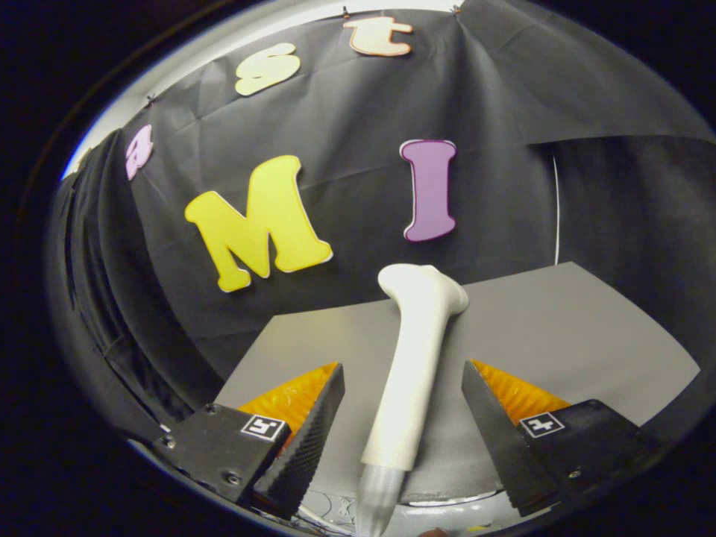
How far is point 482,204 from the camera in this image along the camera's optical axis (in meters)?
0.528

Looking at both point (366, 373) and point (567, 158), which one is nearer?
point (366, 373)

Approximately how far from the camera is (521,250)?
1.723 ft

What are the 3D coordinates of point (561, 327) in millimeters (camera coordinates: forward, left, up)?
(183, -217, -75)

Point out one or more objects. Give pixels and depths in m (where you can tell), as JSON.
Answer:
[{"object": "garment steamer", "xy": [413, 358]}, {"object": "grey table", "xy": [593, 343], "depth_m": 0.140}]

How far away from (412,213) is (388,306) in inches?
12.86

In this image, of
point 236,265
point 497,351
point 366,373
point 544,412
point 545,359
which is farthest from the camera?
point 236,265

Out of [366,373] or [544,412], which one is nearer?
[544,412]

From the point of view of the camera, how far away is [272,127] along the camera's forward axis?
47.2cm

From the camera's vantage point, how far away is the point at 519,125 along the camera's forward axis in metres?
0.361

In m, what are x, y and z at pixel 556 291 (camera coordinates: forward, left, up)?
(0.242, -0.266, -0.036)

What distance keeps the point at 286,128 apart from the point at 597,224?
0.766m

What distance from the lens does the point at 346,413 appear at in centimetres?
18.0

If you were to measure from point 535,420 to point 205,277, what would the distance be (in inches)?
29.95

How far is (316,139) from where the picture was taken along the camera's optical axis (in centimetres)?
48.9

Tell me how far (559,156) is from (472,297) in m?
0.460

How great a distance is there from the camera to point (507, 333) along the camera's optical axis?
21.1cm

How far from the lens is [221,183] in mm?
505
